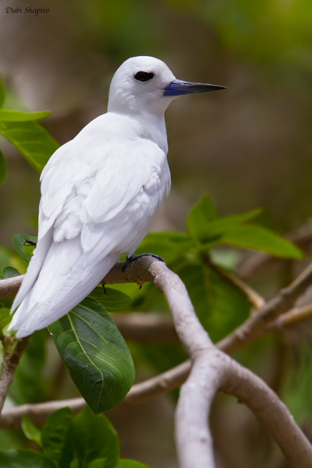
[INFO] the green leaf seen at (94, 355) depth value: 58.5 centimetres.
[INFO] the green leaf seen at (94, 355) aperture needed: 4.4 centimetres.
